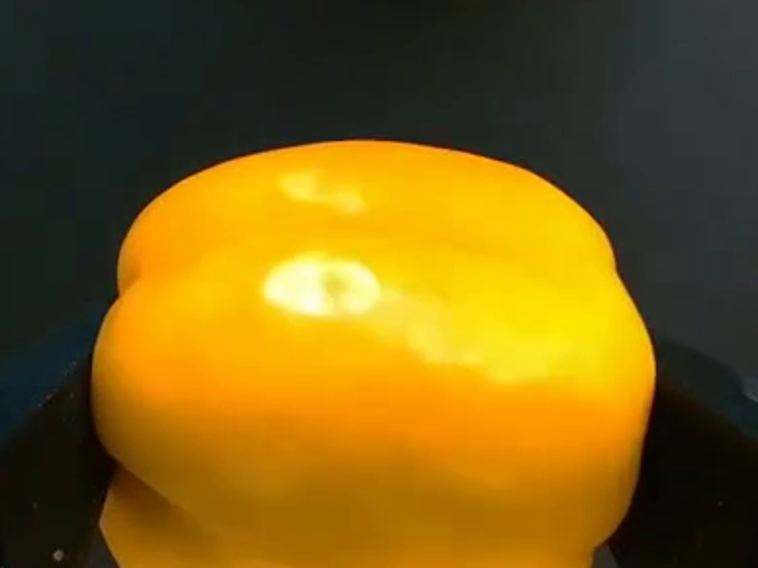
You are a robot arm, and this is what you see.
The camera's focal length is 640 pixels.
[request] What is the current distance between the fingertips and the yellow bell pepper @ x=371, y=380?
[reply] 4.1 centimetres
